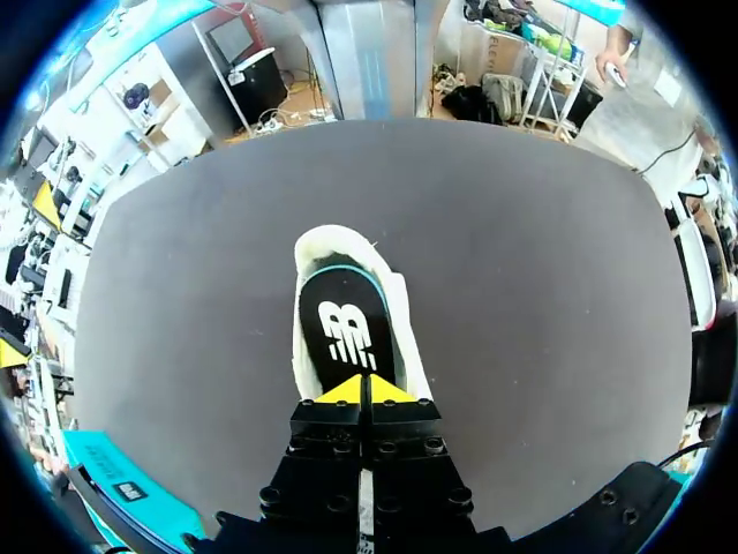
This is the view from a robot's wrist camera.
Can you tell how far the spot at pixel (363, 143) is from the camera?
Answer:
32.1 centimeters
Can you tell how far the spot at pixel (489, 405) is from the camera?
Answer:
19.7 centimeters
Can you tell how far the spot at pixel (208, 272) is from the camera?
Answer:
28.1 centimeters
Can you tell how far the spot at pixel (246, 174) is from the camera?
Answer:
33.2 centimeters
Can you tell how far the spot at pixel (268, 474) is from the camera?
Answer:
19.2 centimeters
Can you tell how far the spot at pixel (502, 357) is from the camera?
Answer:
21.1 centimeters
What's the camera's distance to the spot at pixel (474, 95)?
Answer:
120.7 centimeters
